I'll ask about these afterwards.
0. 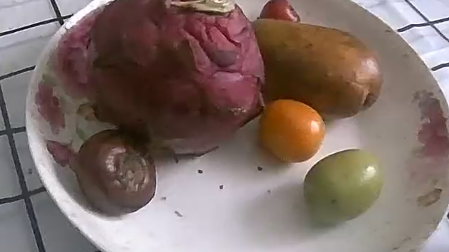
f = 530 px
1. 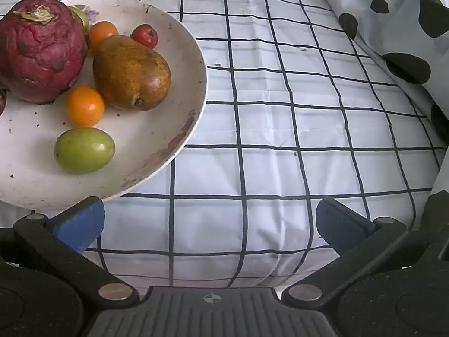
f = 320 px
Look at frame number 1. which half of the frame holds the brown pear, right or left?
left
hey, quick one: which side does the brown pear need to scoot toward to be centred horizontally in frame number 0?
left
